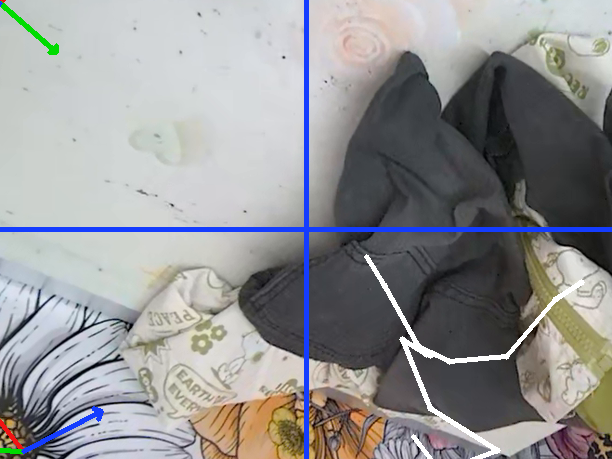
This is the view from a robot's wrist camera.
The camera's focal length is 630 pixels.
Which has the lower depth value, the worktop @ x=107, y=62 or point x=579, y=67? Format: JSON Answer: {"answer": "point x=579, y=67"}
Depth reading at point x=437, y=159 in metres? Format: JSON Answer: {"answer_m": 0.390}
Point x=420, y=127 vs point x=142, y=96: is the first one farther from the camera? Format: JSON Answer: {"answer": false}
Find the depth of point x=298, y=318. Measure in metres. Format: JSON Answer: {"answer_m": 0.482}
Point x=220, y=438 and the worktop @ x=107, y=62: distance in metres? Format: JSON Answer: {"answer_m": 0.349}
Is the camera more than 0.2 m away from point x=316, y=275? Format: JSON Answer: {"answer": true}
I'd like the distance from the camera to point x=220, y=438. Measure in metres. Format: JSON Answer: {"answer_m": 0.637}
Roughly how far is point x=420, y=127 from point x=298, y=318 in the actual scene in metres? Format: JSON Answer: {"answer_m": 0.170}
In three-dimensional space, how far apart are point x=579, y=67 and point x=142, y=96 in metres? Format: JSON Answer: {"answer_m": 0.282}
